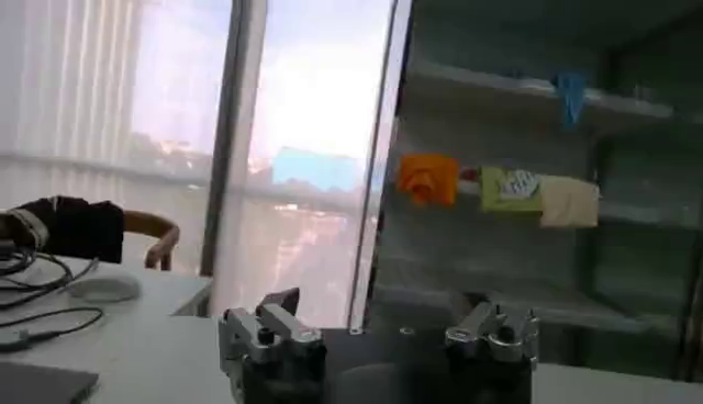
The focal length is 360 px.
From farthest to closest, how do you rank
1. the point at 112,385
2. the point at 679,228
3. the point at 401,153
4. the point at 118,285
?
the point at 401,153, the point at 679,228, the point at 118,285, the point at 112,385

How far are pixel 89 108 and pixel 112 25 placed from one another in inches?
15.65

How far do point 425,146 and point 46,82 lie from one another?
176.3cm

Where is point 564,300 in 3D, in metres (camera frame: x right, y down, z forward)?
(0.762, 0.338, 1.297)

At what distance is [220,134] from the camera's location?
1694 mm

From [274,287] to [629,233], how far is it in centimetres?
151.1

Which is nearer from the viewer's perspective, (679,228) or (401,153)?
(679,228)

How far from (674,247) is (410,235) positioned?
87.7 centimetres

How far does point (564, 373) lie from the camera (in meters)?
0.570

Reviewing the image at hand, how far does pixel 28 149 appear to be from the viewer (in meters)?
1.682

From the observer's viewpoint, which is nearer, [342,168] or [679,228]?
[679,228]

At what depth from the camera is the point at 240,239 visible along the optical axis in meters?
1.727

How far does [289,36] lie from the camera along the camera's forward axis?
1686mm

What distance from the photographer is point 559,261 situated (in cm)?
152.4

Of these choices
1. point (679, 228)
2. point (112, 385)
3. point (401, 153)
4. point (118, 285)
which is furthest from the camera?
point (401, 153)

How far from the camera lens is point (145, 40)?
5.510 ft

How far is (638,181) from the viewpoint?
4.481ft

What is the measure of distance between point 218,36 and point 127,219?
3.033ft

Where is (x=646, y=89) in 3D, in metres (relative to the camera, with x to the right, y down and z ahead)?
(1.114, -0.444, 1.364)

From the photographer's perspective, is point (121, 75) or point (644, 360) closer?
point (644, 360)

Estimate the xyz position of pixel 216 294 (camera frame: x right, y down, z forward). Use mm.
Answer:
(-653, 425, 1737)

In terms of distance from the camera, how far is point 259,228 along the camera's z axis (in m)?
1.726

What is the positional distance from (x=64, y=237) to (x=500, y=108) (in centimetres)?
171.3
